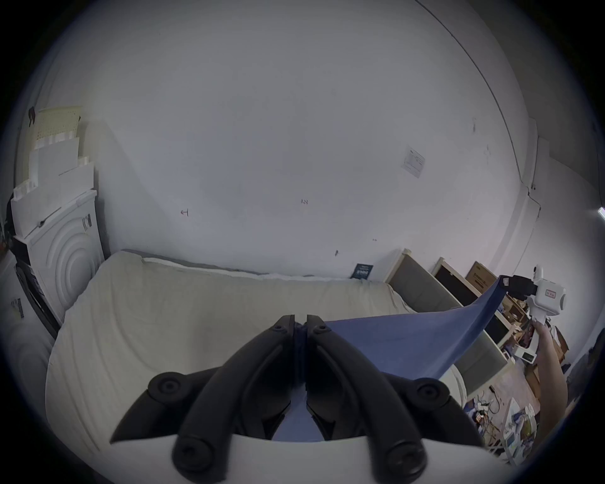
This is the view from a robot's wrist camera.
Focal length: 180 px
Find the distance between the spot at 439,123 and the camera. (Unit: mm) The spot at 439,123 appears at a camera distance of 898 mm.
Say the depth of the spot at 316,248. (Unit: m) In this image, the depth of the spot at 316,248 is roughly 1.145 m.
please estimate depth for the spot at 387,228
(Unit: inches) In camera coordinates, the spot at 387,228 has a depth of 48.4 in.
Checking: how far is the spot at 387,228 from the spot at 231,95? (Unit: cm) In the real scene, the spot at 387,228 and the spot at 231,95 are separated by 129.3 cm, point to point.
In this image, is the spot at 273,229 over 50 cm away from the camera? yes
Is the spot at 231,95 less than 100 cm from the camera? yes
